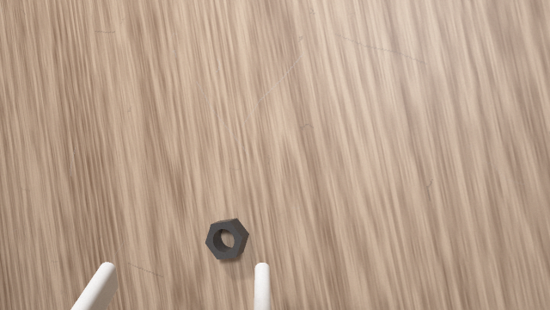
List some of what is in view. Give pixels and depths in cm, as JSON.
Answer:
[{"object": "nut", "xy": [218, 243], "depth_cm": 19.6}]

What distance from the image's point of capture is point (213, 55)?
20.3 cm

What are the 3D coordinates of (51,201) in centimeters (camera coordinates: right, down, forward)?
(-14.9, 3.1, 23.8)

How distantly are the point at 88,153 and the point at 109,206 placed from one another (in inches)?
1.45

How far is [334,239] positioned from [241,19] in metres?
0.129

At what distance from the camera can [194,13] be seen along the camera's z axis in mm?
206

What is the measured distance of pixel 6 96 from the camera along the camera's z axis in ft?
0.819

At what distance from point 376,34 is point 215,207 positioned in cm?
12.5

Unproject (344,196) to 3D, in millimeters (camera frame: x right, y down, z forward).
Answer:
(35, 21, 181)

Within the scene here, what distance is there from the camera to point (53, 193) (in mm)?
237

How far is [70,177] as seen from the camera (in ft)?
0.764

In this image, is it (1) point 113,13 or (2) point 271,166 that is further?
(1) point 113,13

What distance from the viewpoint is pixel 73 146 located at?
0.762ft

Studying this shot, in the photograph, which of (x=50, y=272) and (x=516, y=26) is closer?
(x=516, y=26)

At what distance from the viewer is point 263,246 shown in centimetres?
19.4

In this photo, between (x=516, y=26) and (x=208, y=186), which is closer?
(x=516, y=26)

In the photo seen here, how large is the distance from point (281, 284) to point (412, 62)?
13.1 centimetres

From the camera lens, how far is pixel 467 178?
165 millimetres
